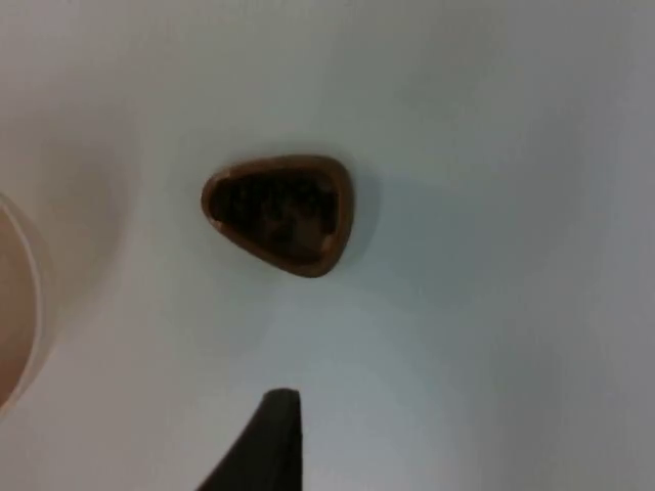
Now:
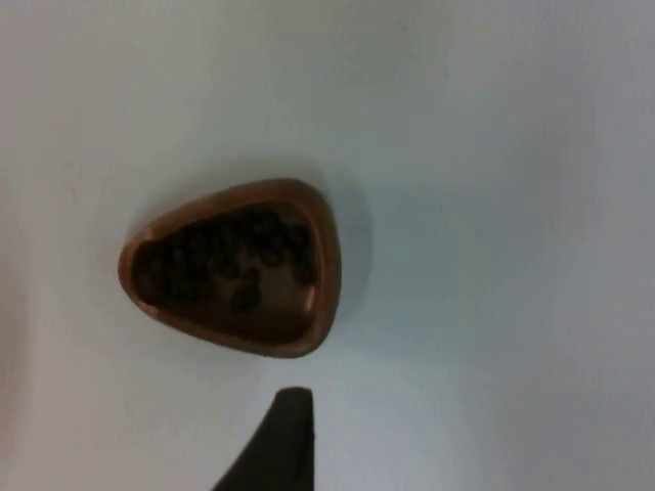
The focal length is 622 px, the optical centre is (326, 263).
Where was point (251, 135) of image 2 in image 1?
[311, 122]
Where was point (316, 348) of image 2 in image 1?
[324, 274]
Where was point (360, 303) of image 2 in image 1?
[361, 252]
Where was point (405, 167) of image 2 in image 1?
[412, 165]
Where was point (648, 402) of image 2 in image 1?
[550, 365]
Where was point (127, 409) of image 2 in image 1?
[183, 293]
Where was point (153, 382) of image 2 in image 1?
[205, 278]
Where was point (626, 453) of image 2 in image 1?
[528, 399]
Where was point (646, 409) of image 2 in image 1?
[547, 370]
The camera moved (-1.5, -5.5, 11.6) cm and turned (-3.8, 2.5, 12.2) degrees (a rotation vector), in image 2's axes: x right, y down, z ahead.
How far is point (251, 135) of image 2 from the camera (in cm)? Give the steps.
In image 1: (311, 122)
Lens distortion: small
Corrected for the turn = (311, 122) rotated by (3.8, -2.5, -12.2) degrees = (249, 87)
Disparity in y = 87 − 135 = -48 px
Pixels from centre = 87 − 263 = -176 px
Depth = (focal length × move down − pixels from centre × move ahead) / disparity = (622 × (-5.5) − (-176) × 11.6) / (-48) = (-3421 − (-2041.6)) / (-48) = -1379.4 / (-48) = 28.7 cm
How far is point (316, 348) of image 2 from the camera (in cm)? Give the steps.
In image 1: (324, 274)
Lens distortion: small
Corrected for the turn = (324, 274) rotated by (3.8, -2.5, -12.2) degrees = (295, 236)
Disparity in y = 236 − 348 = -112 px
Pixels from centre = 236 − 263 = -27 px
Depth = (focal length × move down − pixels from centre × move ahead) / disparity = (622 × (-5.5) − (-27) × 11.6) / (-112) = (-3421 − (-313.2)) / (-112) = -3107.8 / (-112) = 27.7 cm
